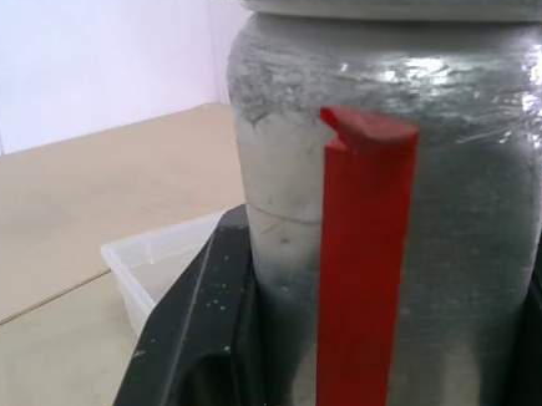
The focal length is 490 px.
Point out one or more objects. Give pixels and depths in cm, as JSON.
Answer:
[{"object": "jar", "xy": [389, 259], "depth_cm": 5.8}]

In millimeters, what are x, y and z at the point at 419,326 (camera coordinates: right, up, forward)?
(19, -16, 61)

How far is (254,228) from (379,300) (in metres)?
0.020

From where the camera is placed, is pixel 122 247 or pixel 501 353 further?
pixel 122 247

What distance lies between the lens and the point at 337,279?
2.37 inches

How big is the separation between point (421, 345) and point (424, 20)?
40 millimetres

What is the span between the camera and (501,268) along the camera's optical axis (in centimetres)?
5.9

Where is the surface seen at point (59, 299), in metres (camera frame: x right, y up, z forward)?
(-0.119, -0.055, 0.293)

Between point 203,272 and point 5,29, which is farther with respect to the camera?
point 5,29

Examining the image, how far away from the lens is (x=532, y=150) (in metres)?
0.055

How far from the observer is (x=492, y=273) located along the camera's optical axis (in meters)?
0.059

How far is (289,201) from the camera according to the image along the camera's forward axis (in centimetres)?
6.1

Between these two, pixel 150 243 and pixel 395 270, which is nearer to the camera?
pixel 395 270

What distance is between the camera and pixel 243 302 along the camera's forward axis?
0.214 feet

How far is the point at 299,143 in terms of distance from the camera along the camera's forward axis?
0.059m

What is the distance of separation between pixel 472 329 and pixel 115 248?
0.216m

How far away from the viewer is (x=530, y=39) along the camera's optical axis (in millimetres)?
55

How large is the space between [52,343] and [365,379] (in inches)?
9.03
